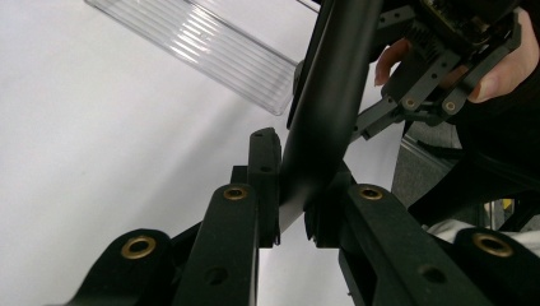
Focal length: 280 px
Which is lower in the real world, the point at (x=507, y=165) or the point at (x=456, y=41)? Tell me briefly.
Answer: It's the point at (x=507, y=165).
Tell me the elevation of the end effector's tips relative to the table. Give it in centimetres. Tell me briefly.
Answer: I'd estimate 14.6 centimetres.
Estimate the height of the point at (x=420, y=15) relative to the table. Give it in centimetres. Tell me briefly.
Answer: Its height is 16.0 centimetres.
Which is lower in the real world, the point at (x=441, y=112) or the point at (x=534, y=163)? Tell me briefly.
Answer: It's the point at (x=534, y=163).
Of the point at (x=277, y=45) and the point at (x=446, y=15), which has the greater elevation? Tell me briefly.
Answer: The point at (x=446, y=15) is higher.
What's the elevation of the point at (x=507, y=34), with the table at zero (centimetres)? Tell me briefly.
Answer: It's 17.5 centimetres up.
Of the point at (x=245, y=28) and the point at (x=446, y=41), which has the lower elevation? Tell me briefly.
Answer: The point at (x=245, y=28) is lower.
